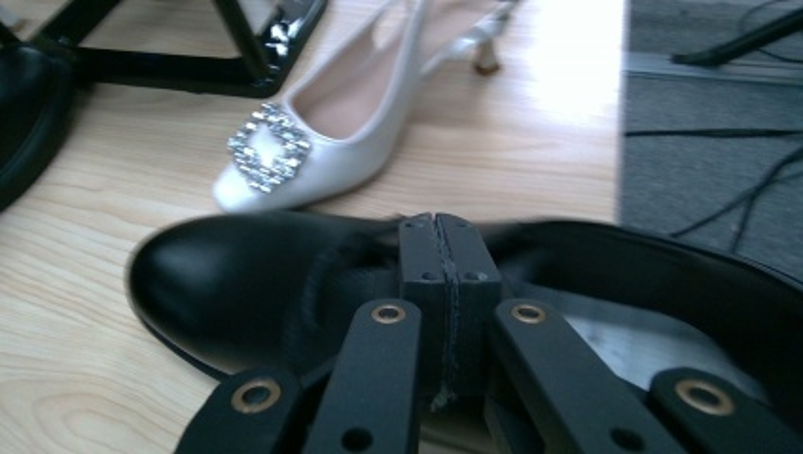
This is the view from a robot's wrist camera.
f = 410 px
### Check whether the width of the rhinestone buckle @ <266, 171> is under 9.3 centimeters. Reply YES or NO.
YES

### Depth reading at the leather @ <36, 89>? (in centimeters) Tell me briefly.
Looks like 30.4 centimeters.

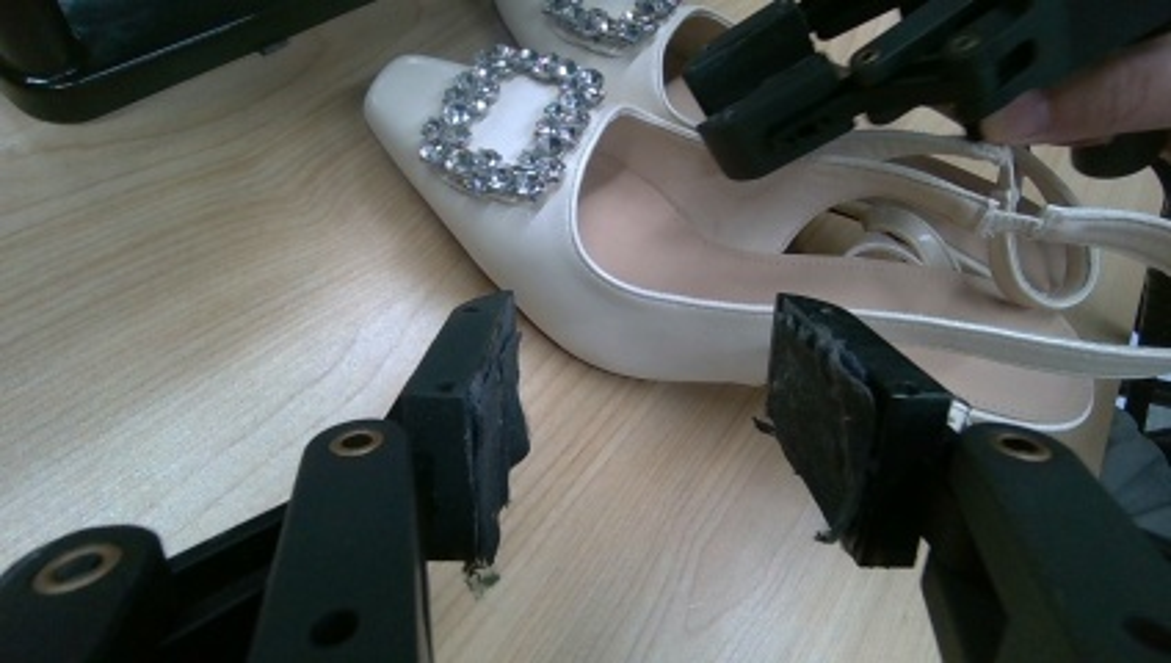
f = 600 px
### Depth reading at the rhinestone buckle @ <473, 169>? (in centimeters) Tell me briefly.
Looks like 16.5 centimeters.

